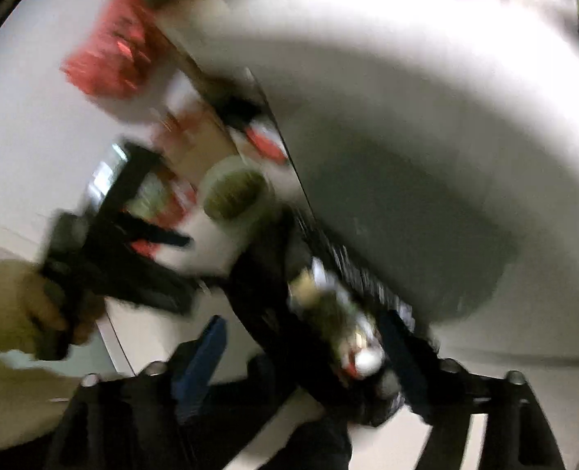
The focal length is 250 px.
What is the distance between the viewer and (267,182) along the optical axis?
94.5cm

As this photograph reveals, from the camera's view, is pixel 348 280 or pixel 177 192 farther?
pixel 177 192

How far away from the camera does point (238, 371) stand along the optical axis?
0.747 metres

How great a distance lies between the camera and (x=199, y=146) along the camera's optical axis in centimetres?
90.3

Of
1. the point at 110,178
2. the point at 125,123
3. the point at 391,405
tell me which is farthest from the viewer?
the point at 125,123

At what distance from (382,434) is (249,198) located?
94.9cm

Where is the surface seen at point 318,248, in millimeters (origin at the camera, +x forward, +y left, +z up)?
(427, -50, -23)

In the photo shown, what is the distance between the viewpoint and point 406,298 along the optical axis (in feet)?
1.151

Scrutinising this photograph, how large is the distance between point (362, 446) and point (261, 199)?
0.923 metres

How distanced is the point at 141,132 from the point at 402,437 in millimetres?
1565

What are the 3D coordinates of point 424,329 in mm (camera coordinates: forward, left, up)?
(340, -214, -149)

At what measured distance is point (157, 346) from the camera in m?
0.757

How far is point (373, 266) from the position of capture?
37.7 cm

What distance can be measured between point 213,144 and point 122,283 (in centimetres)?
92.3

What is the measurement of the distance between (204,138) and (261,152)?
10.52 inches

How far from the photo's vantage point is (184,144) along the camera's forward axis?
2.795 feet

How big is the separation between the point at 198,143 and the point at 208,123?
8.7 cm

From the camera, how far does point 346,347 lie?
598 millimetres

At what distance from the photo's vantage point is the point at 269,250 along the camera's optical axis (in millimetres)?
522

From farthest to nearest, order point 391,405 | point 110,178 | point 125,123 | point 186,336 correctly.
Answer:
point 125,123 → point 186,336 → point 391,405 → point 110,178

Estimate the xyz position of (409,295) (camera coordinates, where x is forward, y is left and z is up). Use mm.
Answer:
(335, -176, -88)

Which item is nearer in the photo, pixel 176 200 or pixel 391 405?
pixel 391 405

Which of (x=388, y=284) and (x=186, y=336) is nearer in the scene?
(x=388, y=284)
